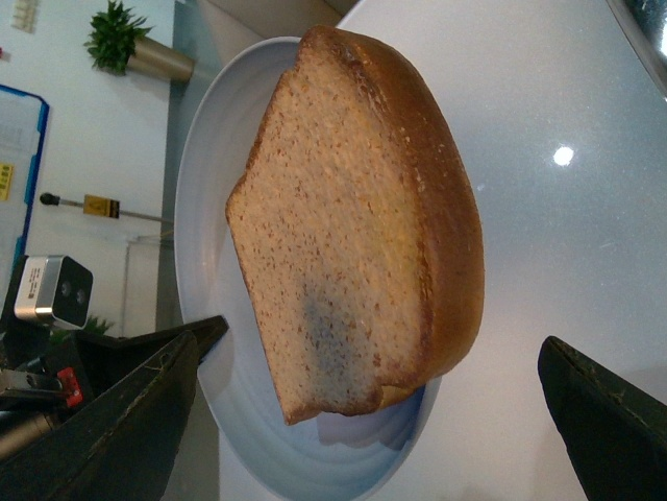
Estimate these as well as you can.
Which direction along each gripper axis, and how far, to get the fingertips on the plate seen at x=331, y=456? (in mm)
9 left, 95 down and 35 forward
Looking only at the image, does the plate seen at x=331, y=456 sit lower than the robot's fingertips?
yes
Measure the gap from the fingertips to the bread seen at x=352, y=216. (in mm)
33
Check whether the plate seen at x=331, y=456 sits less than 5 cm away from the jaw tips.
no
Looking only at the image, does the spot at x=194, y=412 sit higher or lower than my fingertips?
lower
